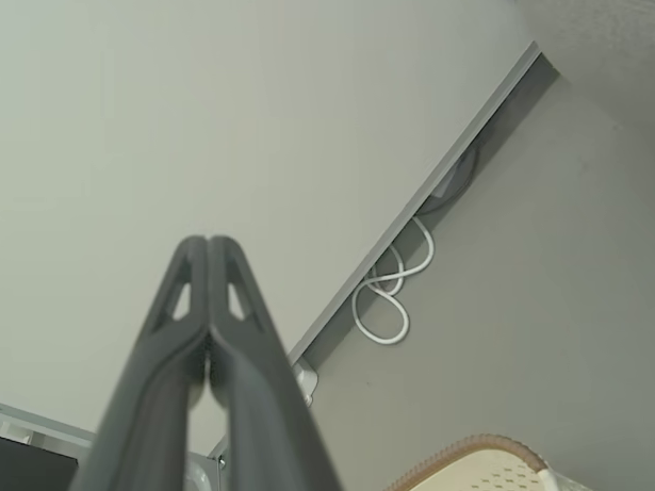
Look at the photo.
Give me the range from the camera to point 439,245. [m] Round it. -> 0.85 m.
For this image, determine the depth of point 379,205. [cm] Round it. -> 80 cm.
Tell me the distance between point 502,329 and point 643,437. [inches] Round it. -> 8 in.
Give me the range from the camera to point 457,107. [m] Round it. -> 0.75 m.
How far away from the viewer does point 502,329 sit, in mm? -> 701 mm.
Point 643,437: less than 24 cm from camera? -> No.
